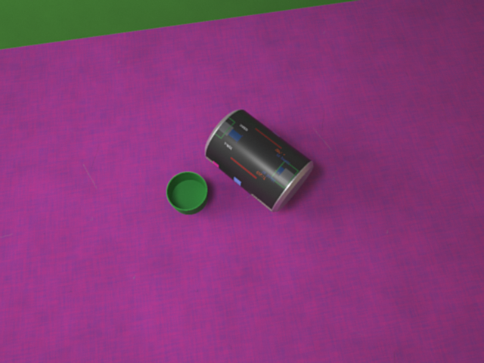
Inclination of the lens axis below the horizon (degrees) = 70 deg
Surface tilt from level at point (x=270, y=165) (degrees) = 14 deg
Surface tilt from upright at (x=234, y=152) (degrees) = 56 deg
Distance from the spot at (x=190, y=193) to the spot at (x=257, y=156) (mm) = 108 mm
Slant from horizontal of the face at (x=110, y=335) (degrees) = 0 deg
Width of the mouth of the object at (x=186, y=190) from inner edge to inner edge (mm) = 46 mm
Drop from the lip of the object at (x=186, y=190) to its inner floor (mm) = 23 mm
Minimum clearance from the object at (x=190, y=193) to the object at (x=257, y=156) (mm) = 21 mm
